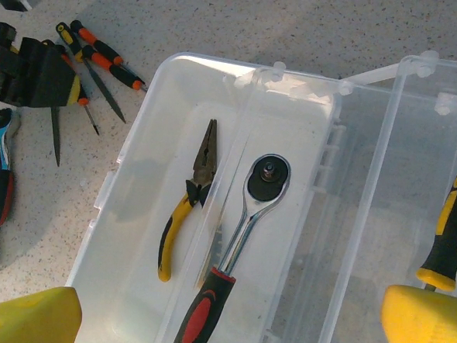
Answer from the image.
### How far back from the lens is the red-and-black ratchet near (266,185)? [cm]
19.7 centimetres

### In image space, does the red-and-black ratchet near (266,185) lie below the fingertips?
no

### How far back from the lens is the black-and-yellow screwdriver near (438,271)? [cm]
13.3 centimetres

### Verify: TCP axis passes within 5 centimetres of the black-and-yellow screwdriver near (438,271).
no

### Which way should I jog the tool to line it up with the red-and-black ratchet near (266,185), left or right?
right

